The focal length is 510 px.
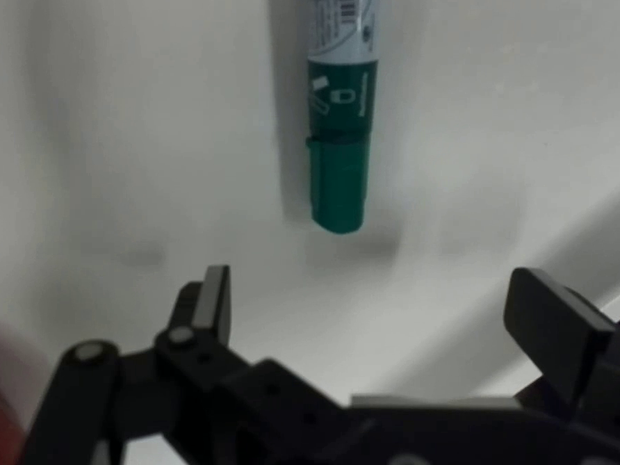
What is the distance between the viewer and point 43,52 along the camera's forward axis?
144mm

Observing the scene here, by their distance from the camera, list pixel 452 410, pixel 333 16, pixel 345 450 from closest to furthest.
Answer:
pixel 345 450 < pixel 452 410 < pixel 333 16

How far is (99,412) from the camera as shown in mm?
90

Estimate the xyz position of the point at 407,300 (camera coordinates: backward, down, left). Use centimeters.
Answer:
(-20.0, 2.6, -3.7)

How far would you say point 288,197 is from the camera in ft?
0.576

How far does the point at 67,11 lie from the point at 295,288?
118 millimetres

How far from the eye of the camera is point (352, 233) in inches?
7.29

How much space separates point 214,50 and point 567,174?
5.04 inches

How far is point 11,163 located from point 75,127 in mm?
25

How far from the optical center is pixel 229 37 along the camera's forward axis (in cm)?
15.0

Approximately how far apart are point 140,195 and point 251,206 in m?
0.038

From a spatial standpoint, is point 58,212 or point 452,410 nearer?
point 452,410

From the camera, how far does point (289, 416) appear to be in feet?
0.283

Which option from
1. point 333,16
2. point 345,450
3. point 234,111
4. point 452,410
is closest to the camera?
point 345,450

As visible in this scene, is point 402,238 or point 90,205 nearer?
point 90,205

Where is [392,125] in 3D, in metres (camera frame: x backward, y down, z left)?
(-0.170, -0.035, -0.027)

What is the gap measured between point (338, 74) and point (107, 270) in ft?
0.346

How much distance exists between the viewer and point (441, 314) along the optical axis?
0.675 feet

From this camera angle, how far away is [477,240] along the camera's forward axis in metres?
0.193

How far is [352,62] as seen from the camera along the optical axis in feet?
0.457

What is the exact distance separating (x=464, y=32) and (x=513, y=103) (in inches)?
1.16

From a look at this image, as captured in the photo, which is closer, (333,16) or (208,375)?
(208,375)

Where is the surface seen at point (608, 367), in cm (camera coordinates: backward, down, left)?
(-10.4, 2.6, -5.7)
